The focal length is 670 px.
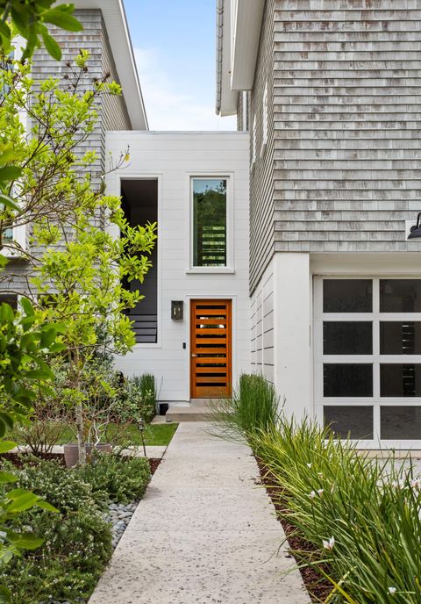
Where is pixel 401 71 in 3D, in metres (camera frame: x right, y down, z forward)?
(2.02, -2.43, 7.06)

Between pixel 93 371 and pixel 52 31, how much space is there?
7.10 metres

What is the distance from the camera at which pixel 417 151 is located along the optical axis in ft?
23.0

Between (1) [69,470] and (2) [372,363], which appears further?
(2) [372,363]

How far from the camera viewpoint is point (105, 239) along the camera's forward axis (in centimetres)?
419

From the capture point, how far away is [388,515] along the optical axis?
284cm

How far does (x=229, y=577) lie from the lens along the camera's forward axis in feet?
10.2

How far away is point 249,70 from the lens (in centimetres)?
1050

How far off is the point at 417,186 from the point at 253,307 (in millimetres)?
4306

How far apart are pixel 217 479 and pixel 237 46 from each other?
654cm

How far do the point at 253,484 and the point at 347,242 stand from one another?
2.91m

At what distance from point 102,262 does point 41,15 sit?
11.3ft

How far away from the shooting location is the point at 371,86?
7.06 meters

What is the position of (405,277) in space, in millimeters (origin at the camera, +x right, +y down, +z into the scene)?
(2172, -268, 7438)

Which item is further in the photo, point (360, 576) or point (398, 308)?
point (398, 308)

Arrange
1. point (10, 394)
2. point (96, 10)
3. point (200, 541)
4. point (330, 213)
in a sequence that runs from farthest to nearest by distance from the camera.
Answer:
point (96, 10) → point (330, 213) → point (200, 541) → point (10, 394)

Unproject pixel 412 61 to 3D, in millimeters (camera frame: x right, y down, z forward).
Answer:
(2132, -2539, 7047)

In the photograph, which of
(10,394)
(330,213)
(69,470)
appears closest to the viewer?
(10,394)

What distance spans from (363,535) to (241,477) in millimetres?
2841

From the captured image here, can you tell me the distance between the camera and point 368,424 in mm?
7301

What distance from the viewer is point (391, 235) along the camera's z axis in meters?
6.92

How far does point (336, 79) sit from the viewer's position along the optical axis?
707 cm
